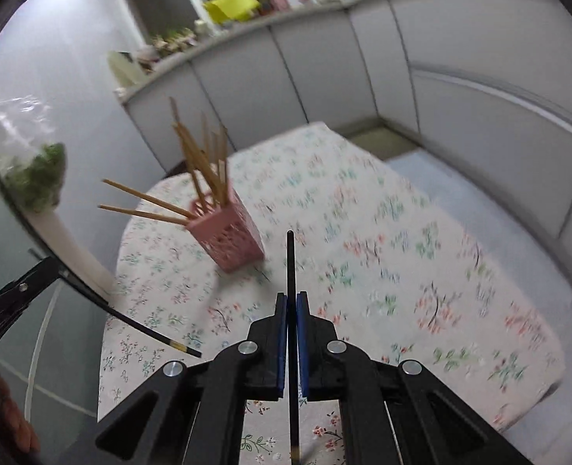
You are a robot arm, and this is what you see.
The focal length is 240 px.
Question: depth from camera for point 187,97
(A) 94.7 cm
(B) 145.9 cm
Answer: (A)

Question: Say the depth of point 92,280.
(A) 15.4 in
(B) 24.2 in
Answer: (A)

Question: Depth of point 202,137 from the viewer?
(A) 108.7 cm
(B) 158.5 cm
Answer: (A)

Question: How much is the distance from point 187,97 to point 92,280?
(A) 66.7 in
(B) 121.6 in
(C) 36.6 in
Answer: (C)

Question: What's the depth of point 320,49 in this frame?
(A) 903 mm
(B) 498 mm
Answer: (A)

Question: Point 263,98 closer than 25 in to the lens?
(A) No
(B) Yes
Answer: (A)

